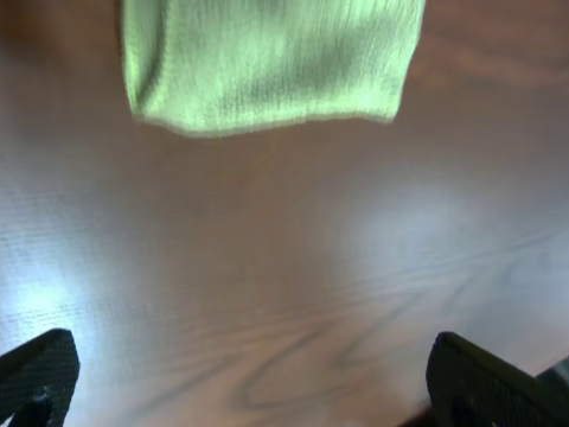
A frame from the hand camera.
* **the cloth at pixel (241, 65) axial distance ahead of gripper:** 11.8 centimeters.
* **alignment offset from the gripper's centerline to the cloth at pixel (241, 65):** Left: 0.3 centimeters, up: 5.6 centimeters.
